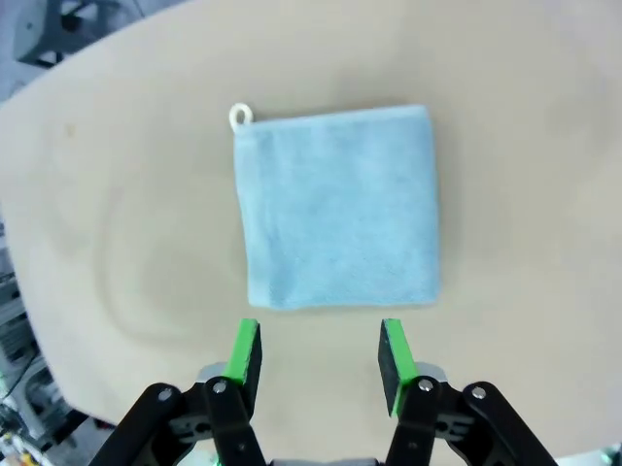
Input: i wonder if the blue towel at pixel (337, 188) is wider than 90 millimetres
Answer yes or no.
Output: yes
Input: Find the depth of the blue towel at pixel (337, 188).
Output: Approximately 30.7 centimetres.
